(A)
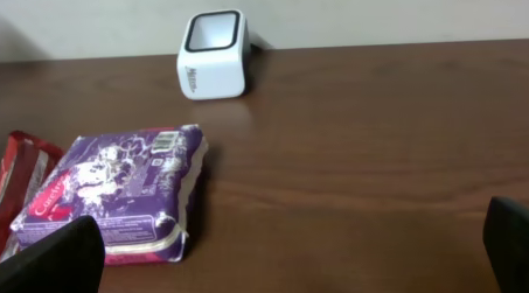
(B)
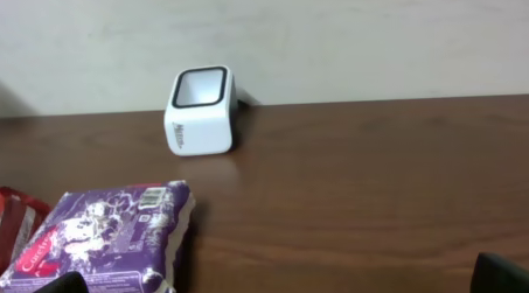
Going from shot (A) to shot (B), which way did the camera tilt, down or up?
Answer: up
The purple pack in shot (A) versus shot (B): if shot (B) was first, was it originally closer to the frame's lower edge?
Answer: yes
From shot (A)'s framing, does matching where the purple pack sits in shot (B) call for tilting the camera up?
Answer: yes
